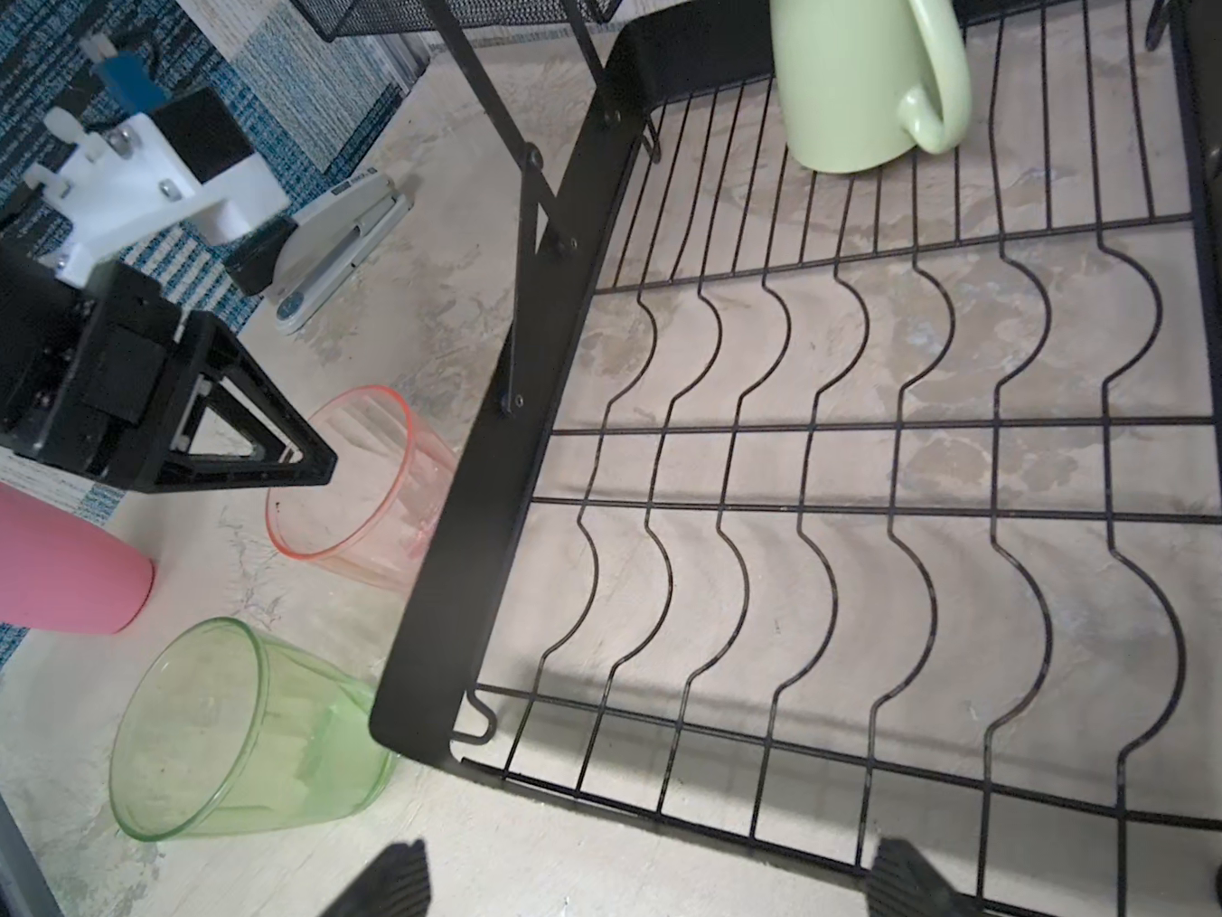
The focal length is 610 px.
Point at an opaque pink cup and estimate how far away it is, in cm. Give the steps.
Pixel: (27, 559)
Opposite edges: (17, 626), (45, 502)
Size in pixels = √((45 − 17)² + (626 − 502)²) = 127 px
Real size ≈ 8.0 cm
Distance from the camera = focal length × real size ÷ size in pixels = 610 × 8.0 ÷ 127 = 38.4 cm
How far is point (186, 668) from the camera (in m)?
0.277
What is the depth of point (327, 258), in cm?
51.8
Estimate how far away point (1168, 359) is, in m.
0.234
